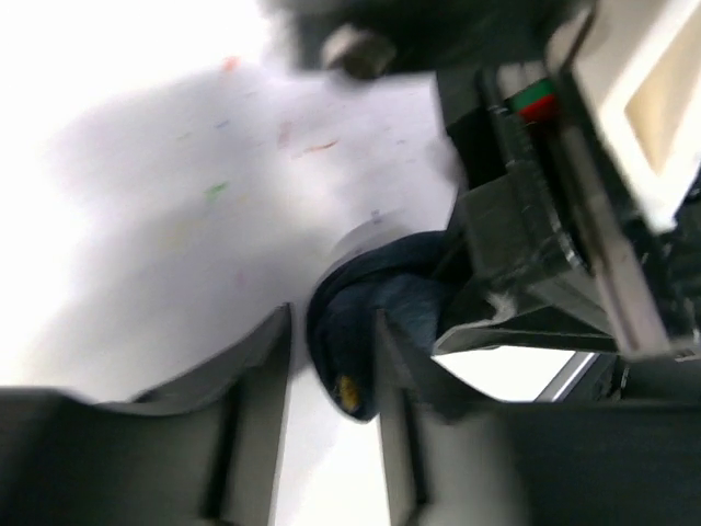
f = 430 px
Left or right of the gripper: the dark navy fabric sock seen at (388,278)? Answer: right
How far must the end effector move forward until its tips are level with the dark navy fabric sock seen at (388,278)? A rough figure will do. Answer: 2 cm
